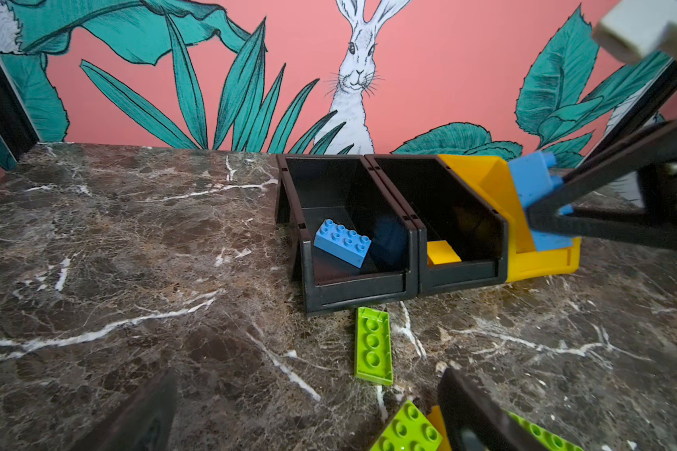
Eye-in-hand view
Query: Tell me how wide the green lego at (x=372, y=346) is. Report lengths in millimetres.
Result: Around 33 mm, I'd say.
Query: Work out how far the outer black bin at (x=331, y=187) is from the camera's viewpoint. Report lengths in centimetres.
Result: Close to 37.7 cm.
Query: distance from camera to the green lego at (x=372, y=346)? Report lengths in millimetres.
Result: I'd say 254 mm.
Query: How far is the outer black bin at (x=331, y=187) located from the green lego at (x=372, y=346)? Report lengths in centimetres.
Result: About 20.3 cm apart.
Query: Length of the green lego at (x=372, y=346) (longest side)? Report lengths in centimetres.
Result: Probably 6.7 cm.
